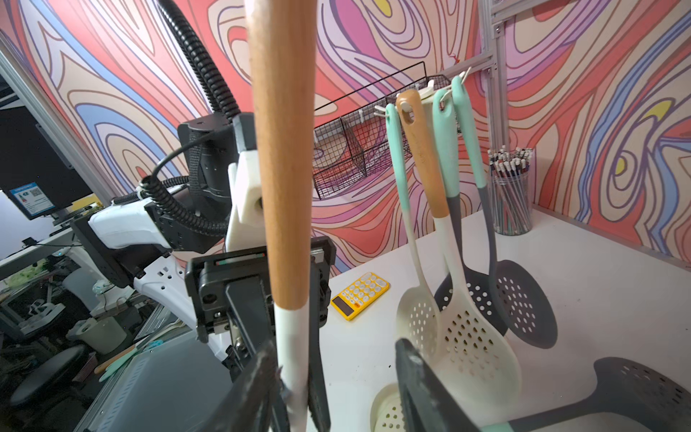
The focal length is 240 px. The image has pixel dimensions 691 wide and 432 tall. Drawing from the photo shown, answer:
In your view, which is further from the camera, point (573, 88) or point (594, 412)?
point (573, 88)

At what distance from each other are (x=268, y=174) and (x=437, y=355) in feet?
1.161

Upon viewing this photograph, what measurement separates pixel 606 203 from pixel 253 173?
2.461 ft

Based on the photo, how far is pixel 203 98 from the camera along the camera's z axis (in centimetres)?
56.1

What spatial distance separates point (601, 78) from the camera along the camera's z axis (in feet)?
1.502

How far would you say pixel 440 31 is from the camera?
1.959 feet

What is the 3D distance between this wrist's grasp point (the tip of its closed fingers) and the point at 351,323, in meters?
0.505

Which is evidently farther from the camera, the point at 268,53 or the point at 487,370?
the point at 487,370

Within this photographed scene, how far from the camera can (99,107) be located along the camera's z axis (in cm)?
53.0

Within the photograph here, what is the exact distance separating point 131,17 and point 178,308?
0.546 metres

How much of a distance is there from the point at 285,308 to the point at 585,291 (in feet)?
1.935

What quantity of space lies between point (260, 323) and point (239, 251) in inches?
1.87

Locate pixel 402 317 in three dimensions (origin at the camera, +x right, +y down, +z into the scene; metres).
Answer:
(0.109, 0.151, 0.382)

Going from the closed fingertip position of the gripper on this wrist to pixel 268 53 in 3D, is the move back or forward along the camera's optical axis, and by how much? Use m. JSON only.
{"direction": "back", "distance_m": 0.031}

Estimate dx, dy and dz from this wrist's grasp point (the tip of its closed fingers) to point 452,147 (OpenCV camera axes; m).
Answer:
(0.114, -0.113, 0.139)

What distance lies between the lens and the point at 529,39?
21.66 inches

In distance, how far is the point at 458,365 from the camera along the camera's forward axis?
0.318m

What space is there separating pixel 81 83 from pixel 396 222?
828 millimetres

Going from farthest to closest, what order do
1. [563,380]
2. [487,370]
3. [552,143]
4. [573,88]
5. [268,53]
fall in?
[552,143]
[573,88]
[563,380]
[487,370]
[268,53]

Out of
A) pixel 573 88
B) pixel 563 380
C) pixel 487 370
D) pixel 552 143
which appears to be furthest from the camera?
pixel 552 143

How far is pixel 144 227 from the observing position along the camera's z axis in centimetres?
31.7

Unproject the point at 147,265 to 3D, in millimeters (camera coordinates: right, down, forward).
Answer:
(-314, 79, 406)

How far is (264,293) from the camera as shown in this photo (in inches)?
5.90

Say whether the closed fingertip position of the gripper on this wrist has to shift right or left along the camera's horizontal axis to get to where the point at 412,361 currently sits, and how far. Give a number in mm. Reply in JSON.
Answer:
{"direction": "right", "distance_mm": 25}

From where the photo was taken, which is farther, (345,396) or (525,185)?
(525,185)

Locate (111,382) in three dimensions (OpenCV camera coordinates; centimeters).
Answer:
(-61.8, 43.4, 66.9)

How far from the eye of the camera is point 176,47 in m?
0.518
